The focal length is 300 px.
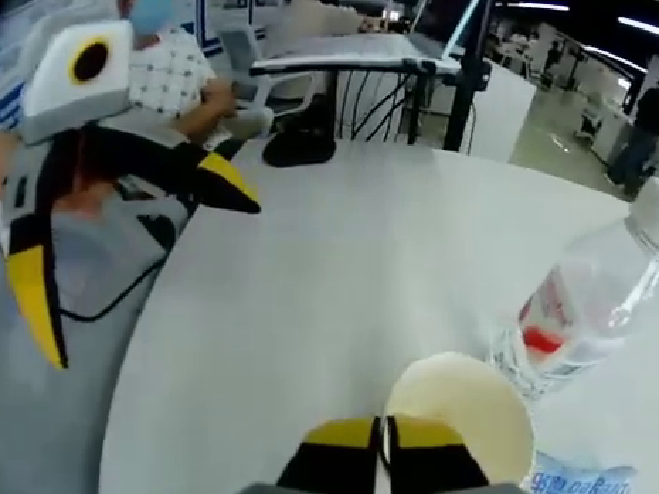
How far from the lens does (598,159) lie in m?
2.45

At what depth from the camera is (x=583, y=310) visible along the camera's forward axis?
0.307 feet

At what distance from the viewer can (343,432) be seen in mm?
90

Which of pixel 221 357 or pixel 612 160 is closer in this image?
pixel 221 357

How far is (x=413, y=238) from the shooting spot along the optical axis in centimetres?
28.5

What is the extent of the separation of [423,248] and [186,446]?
26.3 centimetres

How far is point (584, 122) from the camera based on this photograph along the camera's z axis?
270.7 cm

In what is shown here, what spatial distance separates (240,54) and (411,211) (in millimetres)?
1588

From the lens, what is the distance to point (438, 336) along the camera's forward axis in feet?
0.68

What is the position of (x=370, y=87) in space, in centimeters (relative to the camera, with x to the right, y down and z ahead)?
(17.8, -84.2, 138.5)

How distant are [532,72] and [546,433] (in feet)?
18.36

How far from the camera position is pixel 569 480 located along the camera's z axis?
97mm

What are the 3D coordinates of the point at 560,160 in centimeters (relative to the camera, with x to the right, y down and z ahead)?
(221.9, -96.4, 221.8)

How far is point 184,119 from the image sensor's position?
639mm

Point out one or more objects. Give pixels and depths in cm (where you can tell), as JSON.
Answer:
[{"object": "red label", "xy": [544, 341], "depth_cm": 11.6}, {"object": "cup", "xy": [469, 416]}, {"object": "blue packet", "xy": [577, 489], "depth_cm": 9.1}, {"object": "mask", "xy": [159, 13]}]

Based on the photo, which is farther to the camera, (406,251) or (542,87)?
(542,87)

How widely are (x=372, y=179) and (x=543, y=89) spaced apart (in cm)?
541.2

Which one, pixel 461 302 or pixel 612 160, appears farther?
pixel 612 160
